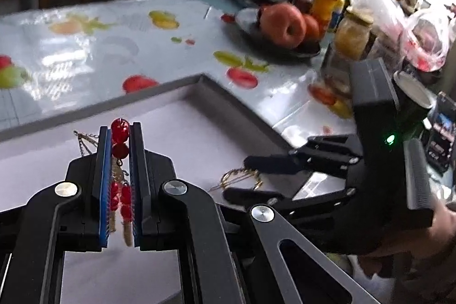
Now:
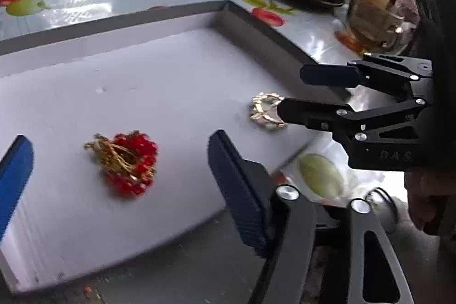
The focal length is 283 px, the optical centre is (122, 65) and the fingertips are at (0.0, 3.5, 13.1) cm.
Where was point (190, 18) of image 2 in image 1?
[165, 95]
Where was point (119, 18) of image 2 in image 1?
[99, 105]
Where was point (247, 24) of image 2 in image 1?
[220, 97]
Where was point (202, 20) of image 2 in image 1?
[177, 94]
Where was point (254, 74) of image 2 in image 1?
[223, 148]
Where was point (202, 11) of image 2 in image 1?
[177, 86]
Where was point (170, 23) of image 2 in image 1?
[147, 101]
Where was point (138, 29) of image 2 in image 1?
[116, 110]
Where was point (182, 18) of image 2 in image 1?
[158, 96]
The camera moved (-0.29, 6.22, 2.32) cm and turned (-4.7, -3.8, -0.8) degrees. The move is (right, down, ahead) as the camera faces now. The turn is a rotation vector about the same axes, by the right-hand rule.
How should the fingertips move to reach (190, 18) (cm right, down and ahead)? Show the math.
Same point in image 1: (165, 95)
Lens distortion: small
With the camera's turn undone = (165, 95) rotated by (4.7, 3.8, 0.8) degrees = (184, 73)
Disparity in y = 73 − 18 = 55 px
Pixels from centre = 73 − 65 = 8 px
Depth = (focal length × move down − pixels from centre × move ahead) ÷ disparity = (283 × 6.22 − 8 × 2.32) ÷ 55 = (1760.26 − 18.56) ÷ 55 = 1741.7 ÷ 55 = 31.7 cm
Right of the camera ≈ 7.8 cm
Down from the camera ≈ -5.4 cm
From the fingertips = (right, down, depth) − fingertips = (7.8, -5.4, 31.7) − (0.0, 3.5, 13.1) = (7.8, -8.9, 18.6) cm
Would closing now pinch that exact spot? no
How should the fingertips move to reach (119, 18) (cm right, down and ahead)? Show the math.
Same point in image 1: (99, 105)
Lens distortion: small
With the camera's turn undone = (99, 105) rotated by (4.7, 3.8, 0.8) degrees = (118, 81)
Disparity in y = 81 − 18 = 63 px
Pixels from centre = 81 − 65 = 16 px
Depth = (focal length × move down − pixels from centre × move ahead) ÷ disparity = (283 × 6.22 − 16 × 2.32) ÷ 63 = (1760.26 − 37.12) ÷ 63 = 1723.14 ÷ 63 = 27.4 cm
Right of the camera = (x − centre x) × depth ÷ focal length = (119 − 122) × 27.4 ÷ 283 = -0.3 cm
Down from the camera = (y − centre y) × depth ÷ focal length = (18 − 65) × 27.4 ÷ 283 = -4.6 cm
From the fingertips = (right, down, depth) − fingertips = (-0.3, -4.6, 27.4) − (0.0, 3.5, 13.1) = (-0.3, -8.1, 14.3) cm
Would closing now pinch that exact spot? no
